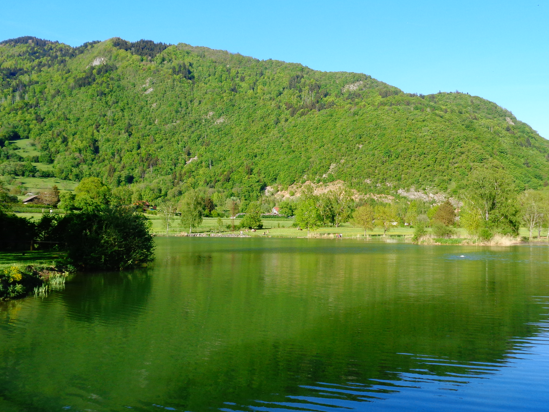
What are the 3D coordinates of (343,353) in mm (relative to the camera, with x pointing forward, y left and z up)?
(12425, -1934, -4106)

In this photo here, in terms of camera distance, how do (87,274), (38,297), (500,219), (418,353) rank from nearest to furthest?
1. (418,353)
2. (38,297)
3. (87,274)
4. (500,219)

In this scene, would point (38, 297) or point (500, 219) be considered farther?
point (500, 219)

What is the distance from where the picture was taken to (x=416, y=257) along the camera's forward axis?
48.4 m

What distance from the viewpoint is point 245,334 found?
14.8 m

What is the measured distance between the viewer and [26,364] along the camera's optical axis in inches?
465

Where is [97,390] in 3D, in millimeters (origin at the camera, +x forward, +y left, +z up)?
(9805, 3750, -3923)

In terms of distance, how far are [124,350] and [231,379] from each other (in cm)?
425

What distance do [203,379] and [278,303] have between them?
1070 cm

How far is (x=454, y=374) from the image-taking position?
1044cm

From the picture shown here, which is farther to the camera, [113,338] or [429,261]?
[429,261]

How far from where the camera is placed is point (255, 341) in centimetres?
1393

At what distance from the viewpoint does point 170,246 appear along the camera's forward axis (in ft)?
222

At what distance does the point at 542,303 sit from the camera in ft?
65.8

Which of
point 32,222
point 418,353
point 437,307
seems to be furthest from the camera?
point 32,222

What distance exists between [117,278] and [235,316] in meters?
16.1

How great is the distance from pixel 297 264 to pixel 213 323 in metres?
25.4

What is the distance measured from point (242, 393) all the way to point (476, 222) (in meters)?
71.8

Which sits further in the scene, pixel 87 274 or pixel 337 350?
pixel 87 274

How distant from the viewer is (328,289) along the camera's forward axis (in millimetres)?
25563

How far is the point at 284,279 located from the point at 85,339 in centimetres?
1742

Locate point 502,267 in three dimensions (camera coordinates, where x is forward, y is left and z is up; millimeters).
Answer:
(37089, -19316, -5210)

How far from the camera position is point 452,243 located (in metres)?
72.7
